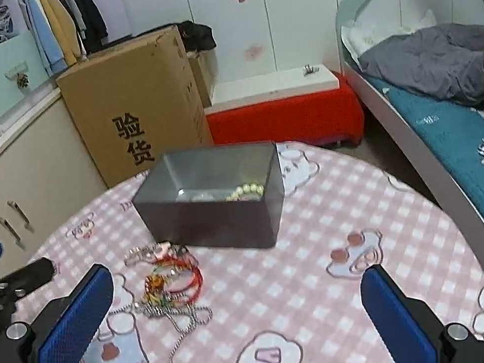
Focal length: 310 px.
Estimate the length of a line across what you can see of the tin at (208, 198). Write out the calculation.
True span ≈ 11.6 cm
Opposite edges: (208, 147), (208, 247)
Span in the image = 247 - 147 = 100 px
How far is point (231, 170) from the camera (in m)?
0.368
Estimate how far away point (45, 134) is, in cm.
90.7
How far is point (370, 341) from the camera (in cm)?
20.1
